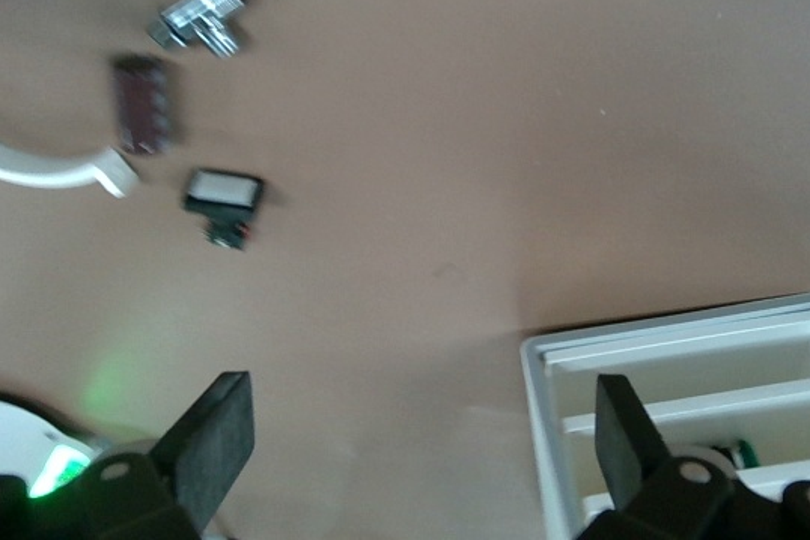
Question: The gripper needs to line up with the white curved clip at [9, 164]; what side-to-side move does that take in centimetres? Leave out the unit. Positive means right.
Answer: -30.0

Question: From the camera's perspective on the wrist, up or down to point at the white curved clip at [9, 164]?
Answer: up

Question: what is distance of the white curved clip at [9, 164] to the camera
Give it in centimetres. Leave out the unit.
Answer: 39.7

